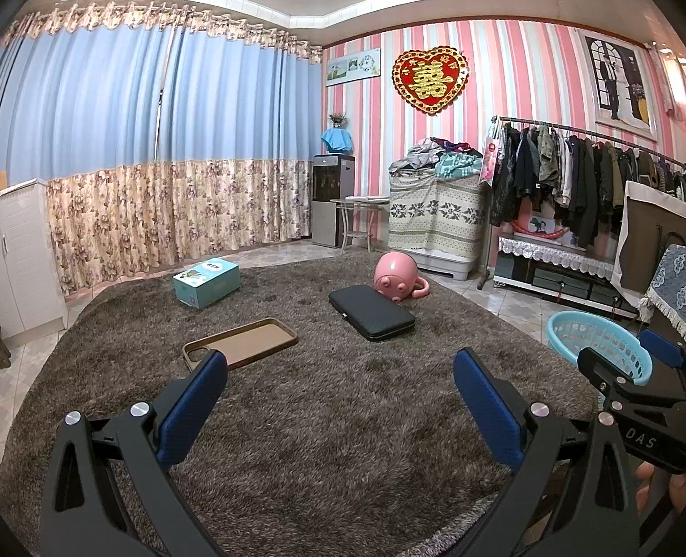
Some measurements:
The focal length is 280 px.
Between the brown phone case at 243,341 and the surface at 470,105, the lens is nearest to the brown phone case at 243,341.
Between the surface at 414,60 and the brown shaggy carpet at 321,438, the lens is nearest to the brown shaggy carpet at 321,438.
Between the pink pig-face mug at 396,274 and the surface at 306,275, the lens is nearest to the pink pig-face mug at 396,274.
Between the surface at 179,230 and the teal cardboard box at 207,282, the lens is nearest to the teal cardboard box at 207,282.
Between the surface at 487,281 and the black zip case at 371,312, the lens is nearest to the black zip case at 371,312.
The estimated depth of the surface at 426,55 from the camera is 204 centimetres.
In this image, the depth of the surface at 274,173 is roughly 272 centimetres.
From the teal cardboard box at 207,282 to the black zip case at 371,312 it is 27 centimetres.
